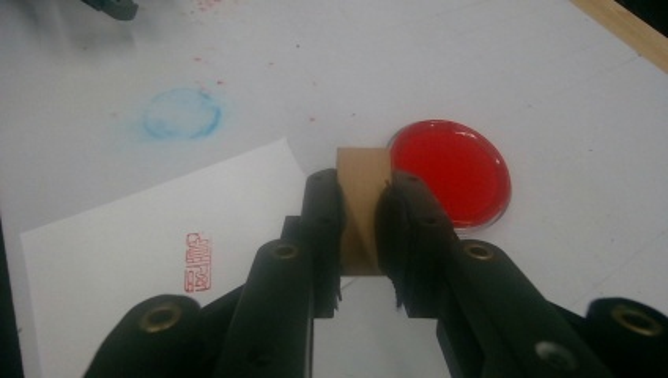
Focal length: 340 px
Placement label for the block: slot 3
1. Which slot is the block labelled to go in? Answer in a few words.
Slot 3
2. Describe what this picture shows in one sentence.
A dark gripper holds a tan wooden block above a white surface, with a round red pad and a sheet of paper bearing a red stamped mark nearby.
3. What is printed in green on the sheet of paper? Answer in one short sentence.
The mark printed on the paper is red, not green.
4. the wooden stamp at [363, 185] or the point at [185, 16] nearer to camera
The wooden stamp at [363, 185]
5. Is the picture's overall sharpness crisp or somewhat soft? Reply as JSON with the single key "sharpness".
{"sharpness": "somewhat soft"}
